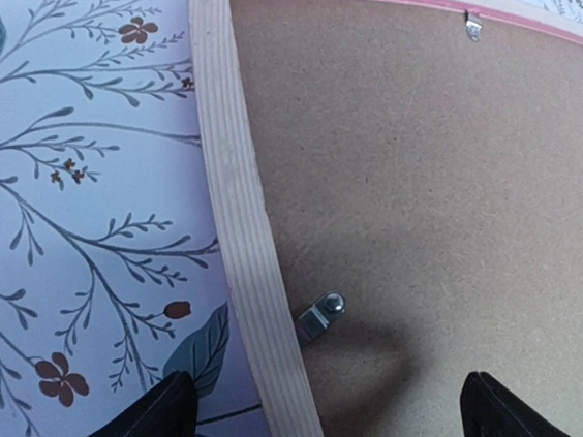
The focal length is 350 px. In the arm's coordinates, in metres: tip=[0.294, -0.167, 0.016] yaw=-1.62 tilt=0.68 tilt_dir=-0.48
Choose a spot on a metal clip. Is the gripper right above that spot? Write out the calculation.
Metal clip: at (327, 309)
Where the gripper would land: (317, 384)
Offset right in the image ≈ 0.004 m
Offset up in the image ≈ 0.024 m
Image right, in the arm's axes = (cos(yaw), sin(yaw)) = (cos(-1.62), sin(-1.62)) = (-0.049, -0.999)
Image up, in the arm's axes = (-sin(yaw), cos(yaw)) = (0.999, -0.049)
Move = offset right × image right + offset up × image up = 0.004 × (-0.049, -0.999) + 0.024 × (0.999, -0.049) = (0.024, -0.005) m
Goal = tip + move = (0.294, -0.167) + (0.024, -0.005) = (0.318, -0.172) m
Length of the move = √(0.024² + (-0.005)²) = 0.025 m
Lined up (within 0.02 m)? 0.025 ≥ 0.02, so no
